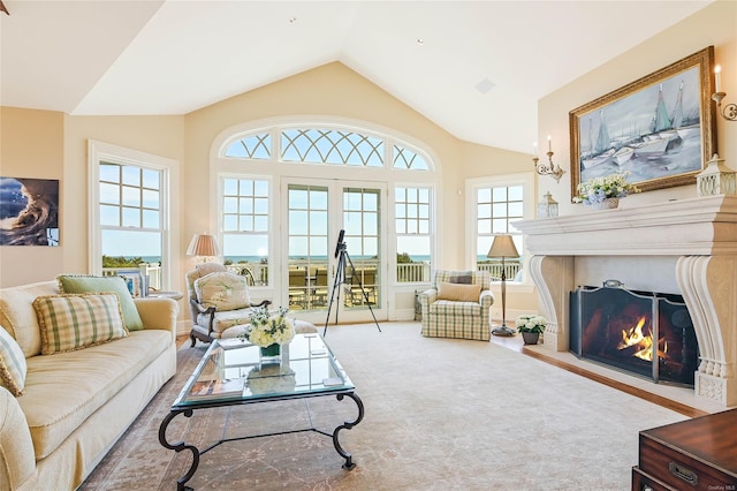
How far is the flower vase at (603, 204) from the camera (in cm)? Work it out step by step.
Edges: (591, 205), (619, 202)
Physical size ≈ 24.5 cm
Size in pixels = √((619 - 591)² + (205 - 202)²) = 28 px
Focal length ≈ 380 px
Depth = focal length · physical size / size in pixels = 380 · 24.5 / 28 = 332.5 cm
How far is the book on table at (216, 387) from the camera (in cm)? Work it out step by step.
Edges: (190, 391), (244, 386)
Physical size ≈ 28.3 cm
Size in pixels = √((244 - 190)² + (391 - 386)²) = 54 px
Depth = focal length · physical size / size in pixels = 380 · 28.3 / 54 = 199.1 cm
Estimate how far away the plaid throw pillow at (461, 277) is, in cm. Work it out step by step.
Edges: (449, 277), (472, 277)
Physical size ≈ 32.3 cm
Size in pixels = 472 - 449 = 23 px
Depth = focal length · physical size / size in pixels = 380 · 32.3 / 23 = 533.7 cm
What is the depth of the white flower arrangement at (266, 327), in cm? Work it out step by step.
Edges: (244, 333), (295, 332)
Physical size ≈ 32.8 cm
Size in pixels = √((295 - 244)² + (333 - 332)²) = 51 px
Depth = focal length · physical size / size in pixels = 380 · 32.8 / 51 = 244.4 cm
